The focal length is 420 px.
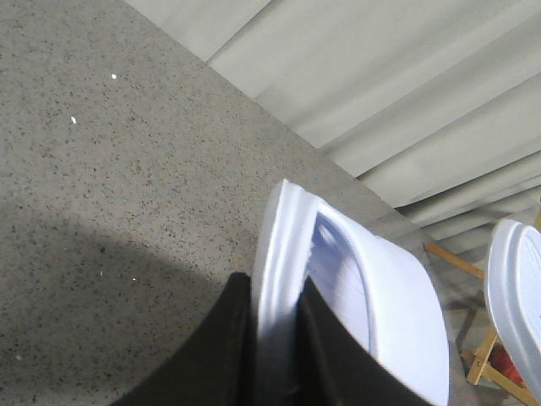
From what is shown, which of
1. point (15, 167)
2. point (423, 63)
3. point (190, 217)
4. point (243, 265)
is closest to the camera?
point (15, 167)

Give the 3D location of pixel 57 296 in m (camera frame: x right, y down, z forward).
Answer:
(-0.138, 0.072, 0.273)

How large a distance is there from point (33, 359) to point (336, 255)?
204 mm

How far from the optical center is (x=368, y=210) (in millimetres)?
774

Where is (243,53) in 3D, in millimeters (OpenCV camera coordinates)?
(-35, -170, 535)

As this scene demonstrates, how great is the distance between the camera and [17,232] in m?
0.27

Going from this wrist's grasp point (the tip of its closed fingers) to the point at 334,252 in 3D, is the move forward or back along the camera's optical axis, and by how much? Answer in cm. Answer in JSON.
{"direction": "forward", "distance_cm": 3.6}

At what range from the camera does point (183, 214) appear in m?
0.39

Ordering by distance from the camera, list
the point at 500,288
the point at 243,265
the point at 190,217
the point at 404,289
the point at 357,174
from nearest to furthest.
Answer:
the point at 404,289 → the point at 500,288 → the point at 190,217 → the point at 243,265 → the point at 357,174

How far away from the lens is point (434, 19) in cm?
54.8

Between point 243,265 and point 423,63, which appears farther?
point 423,63

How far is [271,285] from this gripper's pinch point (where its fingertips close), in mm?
13

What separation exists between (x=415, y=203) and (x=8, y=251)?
2.814ft

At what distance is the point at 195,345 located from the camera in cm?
7.7

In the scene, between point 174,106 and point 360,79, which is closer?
point 174,106

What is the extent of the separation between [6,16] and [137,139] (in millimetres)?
137

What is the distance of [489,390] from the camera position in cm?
85.1

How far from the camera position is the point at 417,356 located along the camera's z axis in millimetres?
129

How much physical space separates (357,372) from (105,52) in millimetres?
407

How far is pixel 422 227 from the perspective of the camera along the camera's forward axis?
3.303 feet

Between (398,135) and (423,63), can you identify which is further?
(398,135)

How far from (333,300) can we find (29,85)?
291 millimetres

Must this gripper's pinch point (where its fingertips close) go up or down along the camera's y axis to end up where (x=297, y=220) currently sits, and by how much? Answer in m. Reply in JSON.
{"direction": "up", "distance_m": 0.023}

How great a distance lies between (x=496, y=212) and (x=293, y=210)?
1009 millimetres

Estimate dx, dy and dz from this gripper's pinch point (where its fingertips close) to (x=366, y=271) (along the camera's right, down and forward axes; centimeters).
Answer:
(3.0, -0.6, 1.5)

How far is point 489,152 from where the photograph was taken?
774 millimetres

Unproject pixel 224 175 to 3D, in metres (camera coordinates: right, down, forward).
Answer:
(-0.053, -0.012, 0.470)
